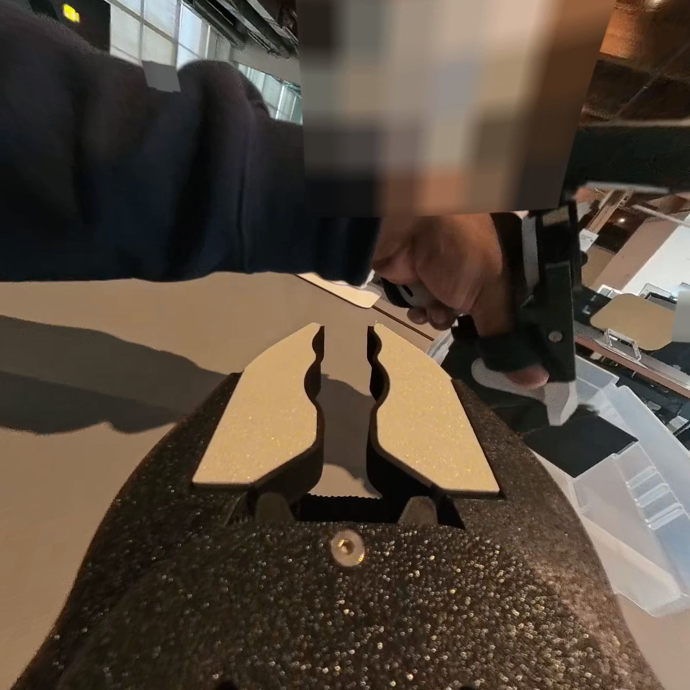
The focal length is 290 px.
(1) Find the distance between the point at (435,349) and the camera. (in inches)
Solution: 12.3
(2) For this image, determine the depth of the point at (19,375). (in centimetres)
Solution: 18.6
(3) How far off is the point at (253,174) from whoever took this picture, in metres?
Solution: 0.130
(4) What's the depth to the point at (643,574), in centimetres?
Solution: 18.2
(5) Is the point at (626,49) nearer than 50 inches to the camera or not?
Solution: No.
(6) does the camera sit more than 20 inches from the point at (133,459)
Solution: No.
